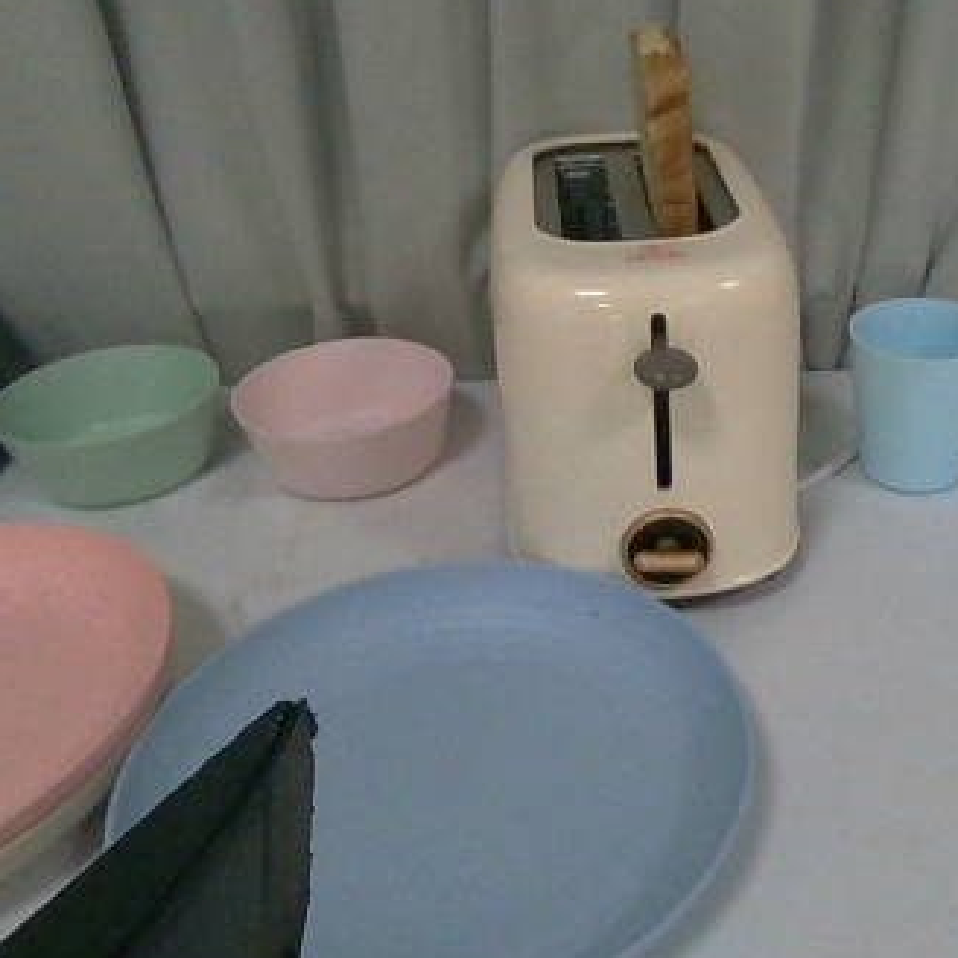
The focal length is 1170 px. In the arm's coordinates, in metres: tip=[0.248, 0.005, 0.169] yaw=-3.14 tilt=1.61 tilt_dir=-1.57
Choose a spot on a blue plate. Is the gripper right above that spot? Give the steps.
Blue plate: pixel (538, 740)
Where the gripper would land: below the picture
Gap right in the picture ≈ -0.059 m
Gap up in the picture ≈ 0.272 m
Picture right, in the arm's axes = (cos(yaw), sin(yaw)) = (cos(-3.14), sin(-3.14)) = (-1.000, -0.002)
Picture up, in the arm's axes = (-sin(yaw), cos(yaw)) = (0.002, -1.000)
Move = gap right × picture right + gap up × picture up = -0.059 × (-1.000, -0.002) + 0.272 × (0.002, -1.000) = (0.060, -0.272) m
Goal = tip + move = (0.248, 0.005) + (0.060, -0.272) = (0.308, -0.267) m
Length of the move = √(0.060² + (-0.272)²) = 0.279 m
Lined up (within 0.02 m)? 0.279 ≥ 0.02, so no
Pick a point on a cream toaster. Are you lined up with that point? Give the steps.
Cream toaster: pixel (649, 351)
Where the gripper would land: below the picture
Gap right in the picture ≈ -0.011 m
Gap up in the picture ≈ 0.337 m
Picture right, in the arm's axes = (cos(yaw), sin(yaw)) = (cos(-3.14), sin(-3.14)) = (-1.000, -0.002)
Picture up, in the arm's axes = (-sin(yaw), cos(yaw)) = (0.002, -1.000)
Move = gap right × picture right + gap up × picture up = -0.011 × (-1.000, -0.002) + 0.337 × (0.002, -1.000) = (0.012, -0.337) m
Goal = tip + move = (0.248, 0.005) + (0.012, -0.337) = (0.260, -0.332) m
Length of the move = √(0.012² + (-0.337)²) = 0.337 m
Lined up (within 0.02 m)? 0.337 ≥ 0.02, so no
